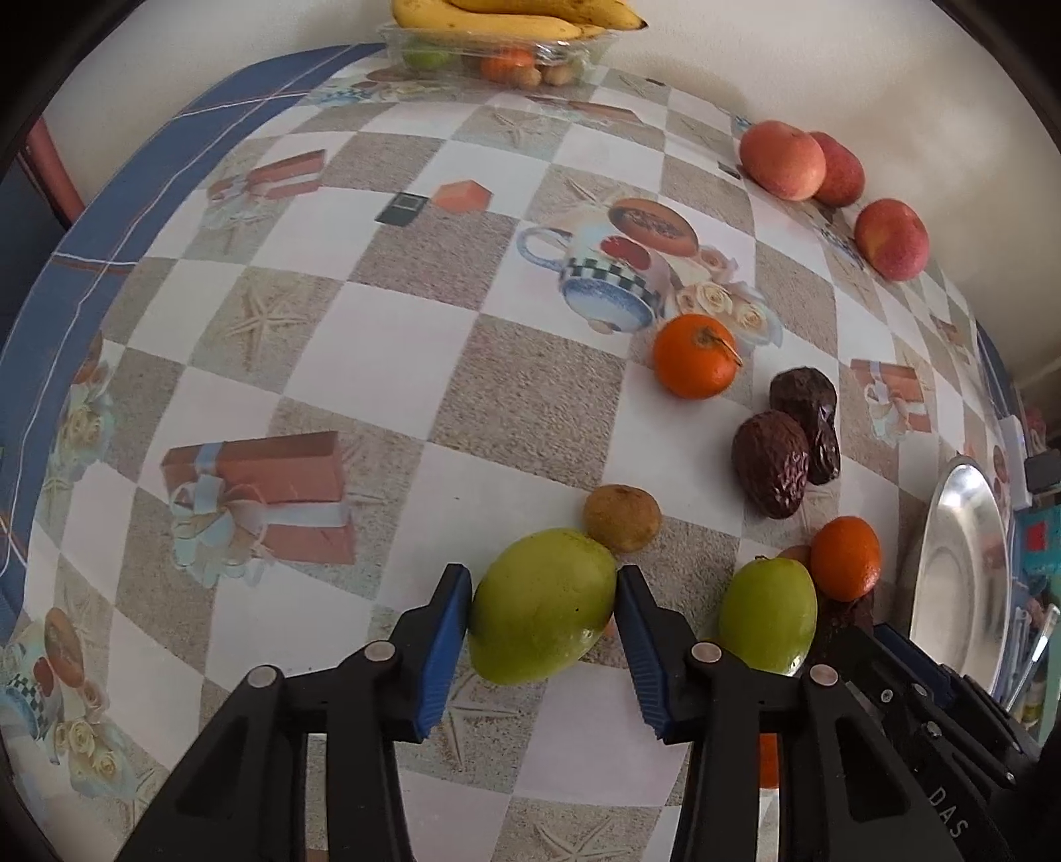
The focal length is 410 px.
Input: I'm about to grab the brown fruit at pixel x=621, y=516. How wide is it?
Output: around 1.1 inches
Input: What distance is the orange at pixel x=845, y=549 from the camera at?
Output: around 5.3 inches
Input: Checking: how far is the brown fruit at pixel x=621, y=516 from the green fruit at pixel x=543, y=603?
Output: around 1.8 inches
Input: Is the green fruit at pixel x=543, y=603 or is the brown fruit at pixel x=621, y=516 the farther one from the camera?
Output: the brown fruit
